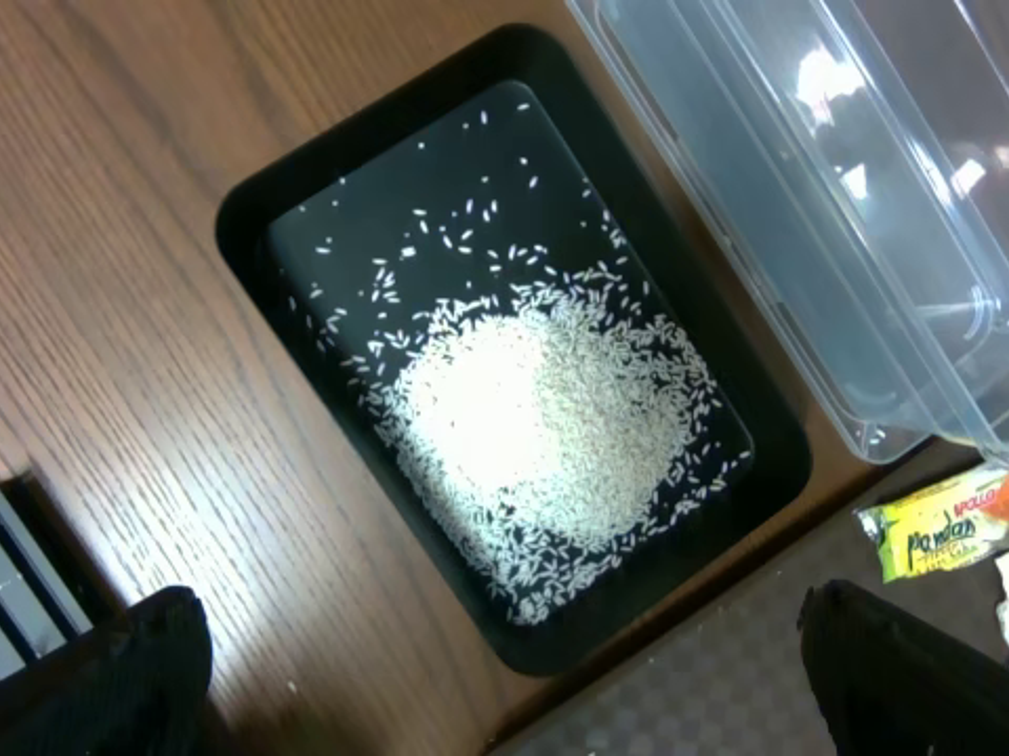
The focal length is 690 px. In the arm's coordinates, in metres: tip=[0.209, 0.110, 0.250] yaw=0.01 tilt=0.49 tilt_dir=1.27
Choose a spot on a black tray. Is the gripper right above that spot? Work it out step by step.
Black tray: pixel (276, 200)
Spot straight below the gripper: (417, 450)
Error right in the image ~ -0.071 m
Error up in the image ~ 0.123 m
Image right, in the arm's axes = (cos(yaw), sin(yaw)) = (cos(0.01), sin(0.01)) = (1.000, 0.010)
Image up, in the arm's axes = (-sin(yaw), cos(yaw)) = (-0.010, 1.000)
Move = error right * image right + error up * image up = -0.071 * (1.000, 0.010) + 0.123 * (-0.010, 1.000) = (-0.072, 0.122) m
Goal = tip + move = (0.209, 0.110) + (-0.072, 0.122) = (0.137, 0.232) m
Distance to move = sqrt((-0.072)**2 + 0.122**2) = 0.142 m
Lined up (within 0.02 m)? 0.142 >= 0.02, so no
